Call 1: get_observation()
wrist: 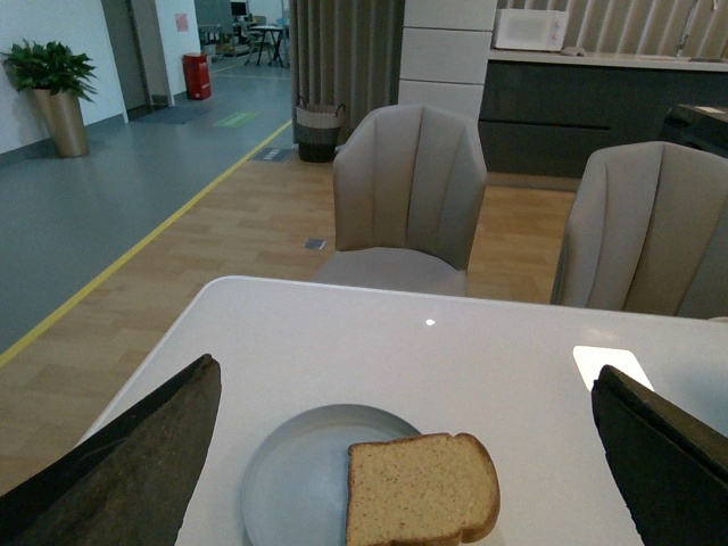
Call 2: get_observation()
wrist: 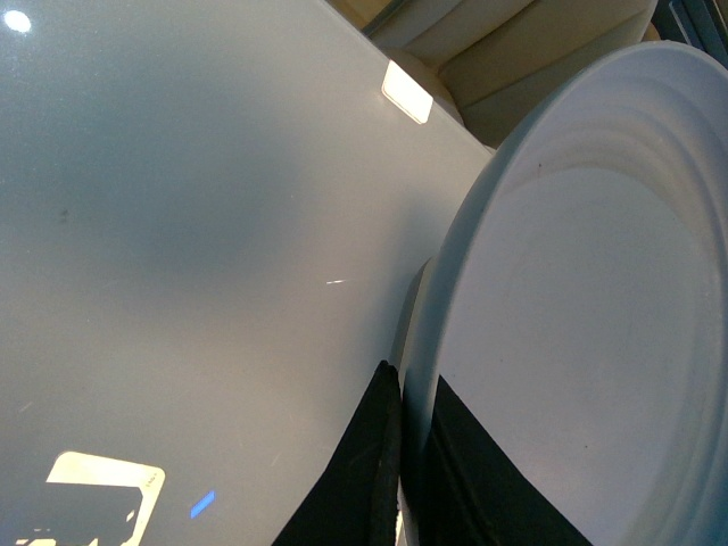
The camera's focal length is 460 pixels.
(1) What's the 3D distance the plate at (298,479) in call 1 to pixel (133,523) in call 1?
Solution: 418 millimeters or so.
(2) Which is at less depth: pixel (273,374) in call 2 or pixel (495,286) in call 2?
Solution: Pixel (495,286) in call 2, I think.
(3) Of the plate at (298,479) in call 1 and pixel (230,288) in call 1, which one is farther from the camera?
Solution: Pixel (230,288) in call 1 is further away.
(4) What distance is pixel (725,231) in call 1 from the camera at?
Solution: Pixel (725,231) in call 1 sits about 1039 millimeters away.
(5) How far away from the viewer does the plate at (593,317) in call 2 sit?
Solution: 148 millimeters, roughly.
